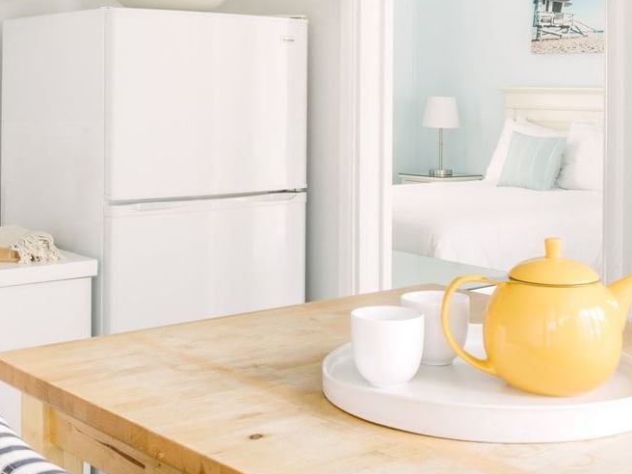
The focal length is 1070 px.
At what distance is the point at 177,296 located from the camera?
2838mm

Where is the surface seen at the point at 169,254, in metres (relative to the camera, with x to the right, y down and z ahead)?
(-0.38, 0.04, 2.81)

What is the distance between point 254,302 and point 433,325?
1.61 metres

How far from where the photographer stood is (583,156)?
6.02 meters

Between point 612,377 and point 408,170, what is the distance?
641 cm

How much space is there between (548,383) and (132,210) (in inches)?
65.6

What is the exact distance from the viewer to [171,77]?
2.74m

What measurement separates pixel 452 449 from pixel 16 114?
2.24m

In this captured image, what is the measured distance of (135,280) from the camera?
2.76m

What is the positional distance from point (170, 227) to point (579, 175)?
3.70 m

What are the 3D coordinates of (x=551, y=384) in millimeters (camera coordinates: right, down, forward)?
(264, 163, 1253)

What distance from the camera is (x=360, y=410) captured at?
4.11ft

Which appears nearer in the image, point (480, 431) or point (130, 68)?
point (480, 431)

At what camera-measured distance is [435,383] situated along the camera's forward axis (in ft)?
4.37

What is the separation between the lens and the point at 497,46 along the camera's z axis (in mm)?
7054

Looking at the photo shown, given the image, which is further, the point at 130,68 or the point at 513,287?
the point at 130,68

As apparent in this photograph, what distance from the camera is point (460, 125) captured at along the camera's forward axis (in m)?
7.43

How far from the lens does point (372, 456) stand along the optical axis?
1.14m

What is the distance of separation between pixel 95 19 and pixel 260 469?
6.01ft

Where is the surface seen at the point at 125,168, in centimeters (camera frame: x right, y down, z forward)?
(-48, -18, 270)
